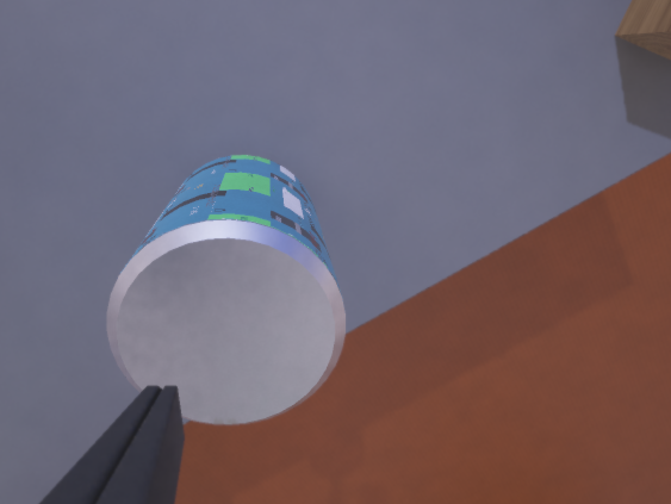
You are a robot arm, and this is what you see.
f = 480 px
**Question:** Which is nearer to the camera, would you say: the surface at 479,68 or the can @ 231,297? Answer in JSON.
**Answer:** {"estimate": "can @ 231,297"}

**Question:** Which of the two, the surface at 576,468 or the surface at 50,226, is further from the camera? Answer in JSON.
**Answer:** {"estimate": "surface at 576,468"}

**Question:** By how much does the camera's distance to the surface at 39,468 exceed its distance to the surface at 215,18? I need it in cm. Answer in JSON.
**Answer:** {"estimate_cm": 7.7}

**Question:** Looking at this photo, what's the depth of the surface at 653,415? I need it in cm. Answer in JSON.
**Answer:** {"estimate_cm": 119.9}

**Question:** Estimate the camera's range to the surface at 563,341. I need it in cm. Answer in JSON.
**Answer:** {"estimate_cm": 107.9}

